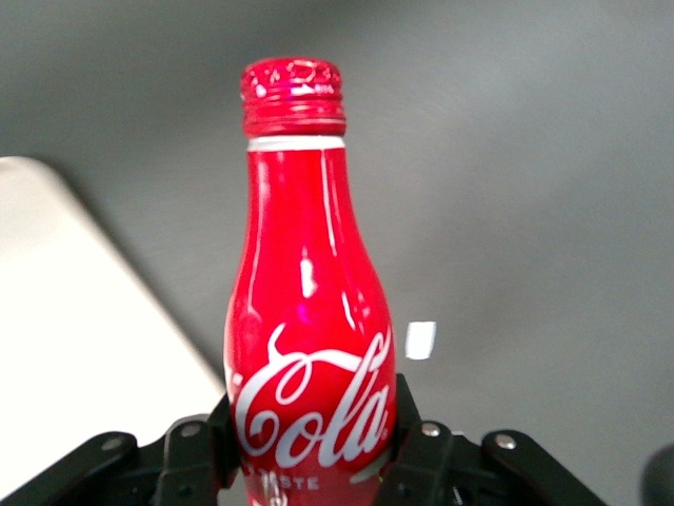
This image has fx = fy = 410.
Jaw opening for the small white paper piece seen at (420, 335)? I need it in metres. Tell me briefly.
Approximately 0.021 m.
